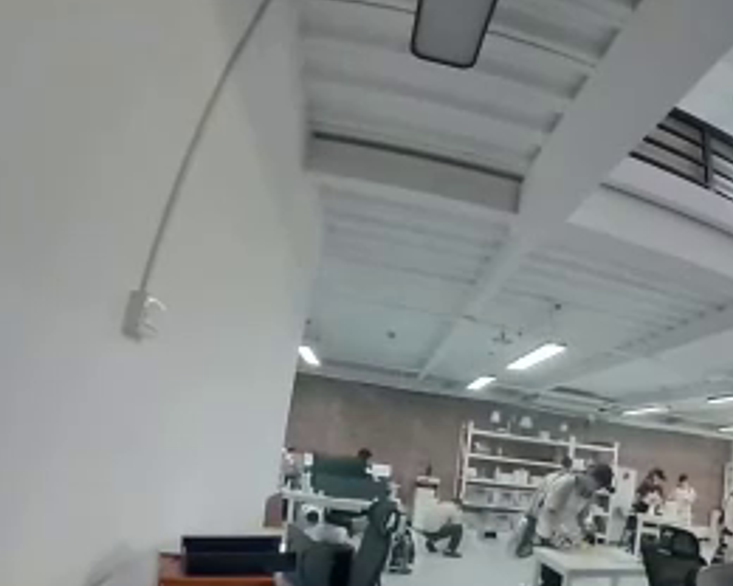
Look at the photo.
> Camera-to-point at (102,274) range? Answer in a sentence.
As far as I can tell, the point at (102,274) is 0.81 metres from the camera.
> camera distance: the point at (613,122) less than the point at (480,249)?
yes
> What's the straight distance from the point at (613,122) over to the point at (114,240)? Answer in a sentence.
The distance from the point at (613,122) to the point at (114,240) is 1.58 metres.
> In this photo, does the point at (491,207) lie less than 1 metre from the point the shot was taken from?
no
